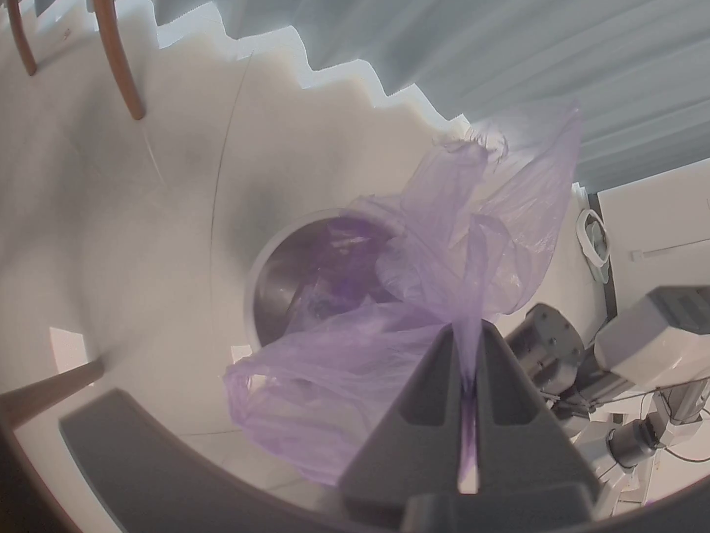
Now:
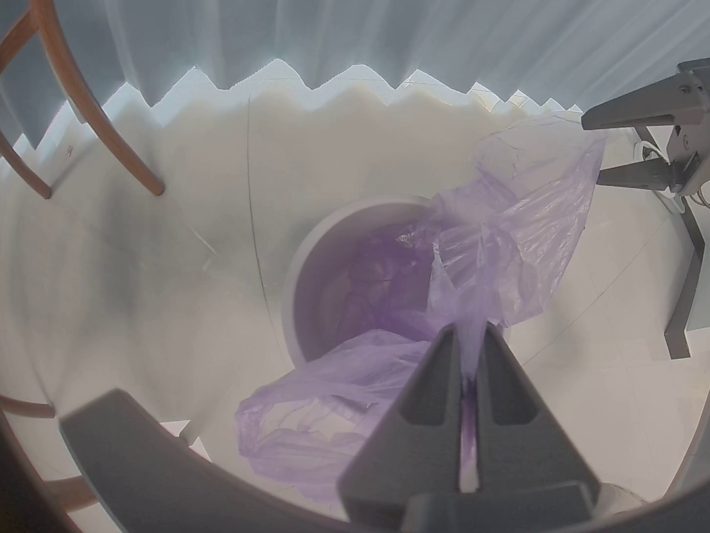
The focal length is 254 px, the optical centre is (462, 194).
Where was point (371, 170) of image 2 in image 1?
[340, 164]
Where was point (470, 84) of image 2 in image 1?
[455, 114]
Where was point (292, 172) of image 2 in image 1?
[268, 143]
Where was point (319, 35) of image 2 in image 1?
[339, 27]
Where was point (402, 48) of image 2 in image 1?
[407, 65]
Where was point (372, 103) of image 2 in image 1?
[361, 101]
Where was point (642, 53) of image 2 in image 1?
[615, 137]
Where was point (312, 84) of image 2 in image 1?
[315, 65]
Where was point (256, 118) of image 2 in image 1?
[251, 77]
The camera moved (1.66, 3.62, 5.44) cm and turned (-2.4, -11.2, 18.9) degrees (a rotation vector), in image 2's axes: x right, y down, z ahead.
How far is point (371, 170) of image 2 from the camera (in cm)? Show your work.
Match in image 1: (340, 164)
Lens distortion: too large to triangulate
Depth by eye ≈ 51.0 cm
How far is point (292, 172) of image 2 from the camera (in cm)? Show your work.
Match in image 1: (268, 143)
Lens distortion: too large to triangulate
Depth by eye ≈ 42.1 cm
